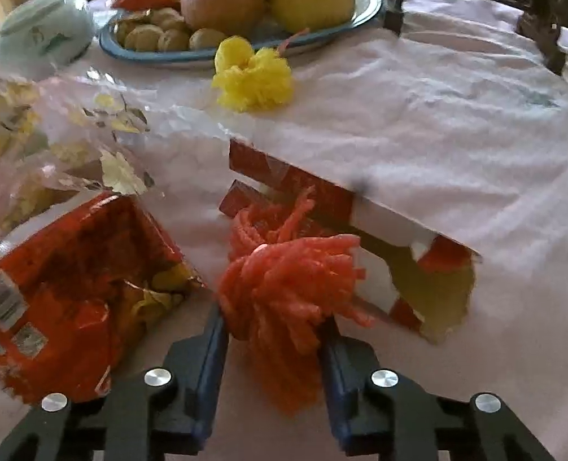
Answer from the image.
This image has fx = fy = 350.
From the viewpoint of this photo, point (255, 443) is 11 cm away.
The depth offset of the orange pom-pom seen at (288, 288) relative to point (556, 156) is -8 cm.
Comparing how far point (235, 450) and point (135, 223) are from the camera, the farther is point (135, 223).
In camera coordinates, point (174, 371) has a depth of 8 cm.
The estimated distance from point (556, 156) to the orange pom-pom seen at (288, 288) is 22 cm.
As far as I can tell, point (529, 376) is 11 cm from the camera.
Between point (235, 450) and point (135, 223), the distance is 10 cm.
